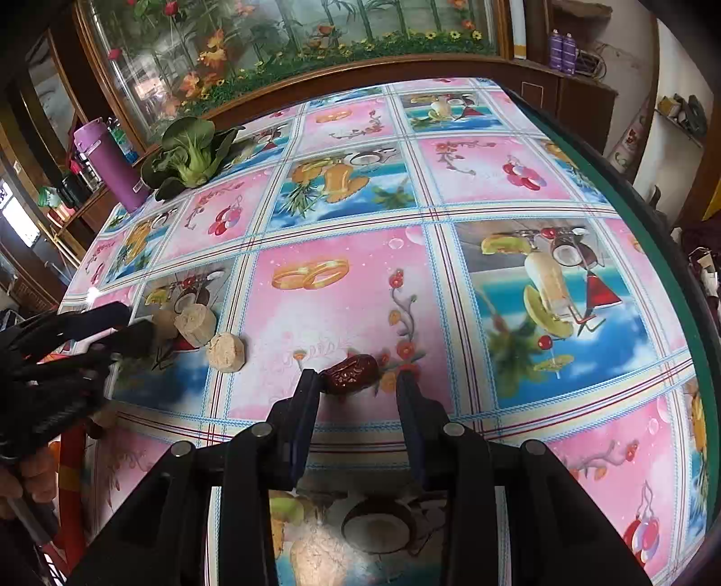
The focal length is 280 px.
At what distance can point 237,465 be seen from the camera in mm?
60

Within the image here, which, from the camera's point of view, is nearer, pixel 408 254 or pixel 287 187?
pixel 408 254

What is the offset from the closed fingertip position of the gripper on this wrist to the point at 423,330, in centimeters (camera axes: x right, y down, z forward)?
(3.4, -2.3, 1.4)

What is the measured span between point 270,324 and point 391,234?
0.326ft

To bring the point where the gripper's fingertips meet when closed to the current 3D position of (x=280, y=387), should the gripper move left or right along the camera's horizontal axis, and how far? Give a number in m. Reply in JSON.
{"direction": "left", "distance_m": 0.043}

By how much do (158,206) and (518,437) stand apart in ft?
1.645

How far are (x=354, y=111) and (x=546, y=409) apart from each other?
409 mm

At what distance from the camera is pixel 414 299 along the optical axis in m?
0.155

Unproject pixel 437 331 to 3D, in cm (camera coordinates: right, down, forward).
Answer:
(4.2, 1.4, 14.1)

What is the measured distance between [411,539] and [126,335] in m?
0.186

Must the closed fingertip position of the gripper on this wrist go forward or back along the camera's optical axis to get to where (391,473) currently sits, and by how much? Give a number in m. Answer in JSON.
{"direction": "back", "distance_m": 0.022}

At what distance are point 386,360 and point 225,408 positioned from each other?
97 millimetres

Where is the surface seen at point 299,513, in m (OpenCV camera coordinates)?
(-0.027, 0.099, 0.103)

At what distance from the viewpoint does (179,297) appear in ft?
0.654

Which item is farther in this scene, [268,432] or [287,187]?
[287,187]

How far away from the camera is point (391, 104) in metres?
0.319

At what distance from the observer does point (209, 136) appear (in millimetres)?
292

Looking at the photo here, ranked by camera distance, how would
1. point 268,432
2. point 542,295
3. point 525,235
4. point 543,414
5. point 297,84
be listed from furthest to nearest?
point 297,84 → point 525,235 → point 542,295 → point 543,414 → point 268,432

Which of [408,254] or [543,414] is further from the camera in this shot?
[408,254]

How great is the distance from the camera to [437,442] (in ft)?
0.236

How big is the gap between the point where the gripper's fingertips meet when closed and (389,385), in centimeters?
1.5

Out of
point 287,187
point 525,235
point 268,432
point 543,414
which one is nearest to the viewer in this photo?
point 268,432

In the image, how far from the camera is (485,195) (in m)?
0.191

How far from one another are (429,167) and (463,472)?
0.240 m

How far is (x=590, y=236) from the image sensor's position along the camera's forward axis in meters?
0.150

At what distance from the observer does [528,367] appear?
0.390 feet

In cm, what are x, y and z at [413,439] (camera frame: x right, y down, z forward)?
(1.8, 4.2, 7.8)
